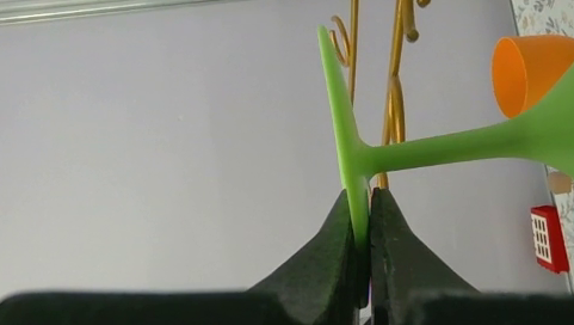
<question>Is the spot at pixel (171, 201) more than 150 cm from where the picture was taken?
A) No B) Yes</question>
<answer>A) No</answer>
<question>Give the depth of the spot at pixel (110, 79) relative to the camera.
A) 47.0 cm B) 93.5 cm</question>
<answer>B) 93.5 cm</answer>
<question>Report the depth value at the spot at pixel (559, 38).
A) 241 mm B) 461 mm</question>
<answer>B) 461 mm</answer>
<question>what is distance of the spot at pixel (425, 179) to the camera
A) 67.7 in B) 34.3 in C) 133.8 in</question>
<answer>B) 34.3 in</answer>
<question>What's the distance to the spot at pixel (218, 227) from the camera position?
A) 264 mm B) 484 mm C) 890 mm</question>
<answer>C) 890 mm</answer>
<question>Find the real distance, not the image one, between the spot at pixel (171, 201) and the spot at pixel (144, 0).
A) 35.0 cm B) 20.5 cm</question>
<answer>A) 35.0 cm</answer>
